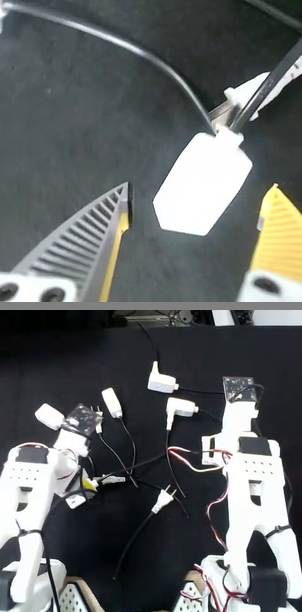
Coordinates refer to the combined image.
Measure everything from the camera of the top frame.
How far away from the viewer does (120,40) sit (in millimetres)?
145

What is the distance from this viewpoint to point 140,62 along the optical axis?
0.483 ft

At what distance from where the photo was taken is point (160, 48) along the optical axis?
145 mm

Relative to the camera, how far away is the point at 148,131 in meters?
0.16

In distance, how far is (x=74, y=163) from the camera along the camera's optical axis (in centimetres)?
16.5

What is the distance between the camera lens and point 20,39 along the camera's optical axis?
0.15 metres

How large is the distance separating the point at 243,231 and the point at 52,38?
14.8cm

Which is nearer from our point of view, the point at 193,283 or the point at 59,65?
the point at 59,65

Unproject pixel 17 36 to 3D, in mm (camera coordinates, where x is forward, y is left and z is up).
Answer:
(150, 71, 60)

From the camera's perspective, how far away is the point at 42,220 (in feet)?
0.58

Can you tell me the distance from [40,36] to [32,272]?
0.12 metres

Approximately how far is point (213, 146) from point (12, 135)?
0.375 feet

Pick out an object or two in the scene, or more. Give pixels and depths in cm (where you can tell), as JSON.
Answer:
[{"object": "black cord", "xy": [279, 69]}, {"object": "plug", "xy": [246, 92], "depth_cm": 14.0}, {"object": "white socket", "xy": [203, 185], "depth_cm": 12.8}]

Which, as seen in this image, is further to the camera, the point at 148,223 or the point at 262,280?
the point at 148,223

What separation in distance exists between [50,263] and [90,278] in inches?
0.55

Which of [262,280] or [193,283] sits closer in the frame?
[262,280]

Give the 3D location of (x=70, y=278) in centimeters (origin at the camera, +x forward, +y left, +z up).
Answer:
(7.8, 2.2, -3.5)

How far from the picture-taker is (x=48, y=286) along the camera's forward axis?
2.79 inches
